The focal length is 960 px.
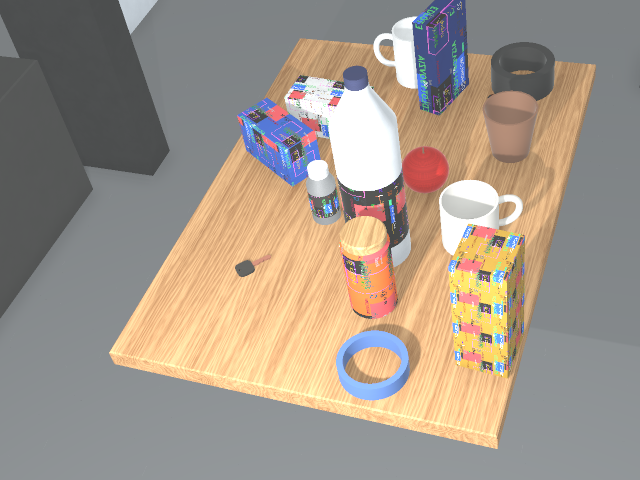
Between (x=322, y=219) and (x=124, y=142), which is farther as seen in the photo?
(x=124, y=142)

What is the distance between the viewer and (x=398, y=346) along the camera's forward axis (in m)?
1.226

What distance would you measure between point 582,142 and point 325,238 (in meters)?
1.601

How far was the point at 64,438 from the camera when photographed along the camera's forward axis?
2.334 meters

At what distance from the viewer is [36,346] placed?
8.379 ft

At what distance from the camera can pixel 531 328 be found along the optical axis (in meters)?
2.354

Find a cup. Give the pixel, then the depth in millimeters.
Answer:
(510, 136), 1417 millimeters

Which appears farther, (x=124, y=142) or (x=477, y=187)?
(x=124, y=142)

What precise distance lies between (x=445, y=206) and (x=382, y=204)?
0.427ft

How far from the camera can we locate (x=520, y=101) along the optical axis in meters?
1.455

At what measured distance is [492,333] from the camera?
1142 millimetres

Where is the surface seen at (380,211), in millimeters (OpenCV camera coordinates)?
(80, -38, 1271)

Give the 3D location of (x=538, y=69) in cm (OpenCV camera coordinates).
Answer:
(36.7, -28.7, 160.2)

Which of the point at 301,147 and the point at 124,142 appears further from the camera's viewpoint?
the point at 124,142

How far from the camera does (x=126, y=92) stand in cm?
275.6

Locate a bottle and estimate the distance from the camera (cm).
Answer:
[370, 160], 120.6 cm

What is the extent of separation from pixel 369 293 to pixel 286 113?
392mm

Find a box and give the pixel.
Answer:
[488,299]

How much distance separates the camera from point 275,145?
1465 millimetres

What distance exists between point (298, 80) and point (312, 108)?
6.4 centimetres
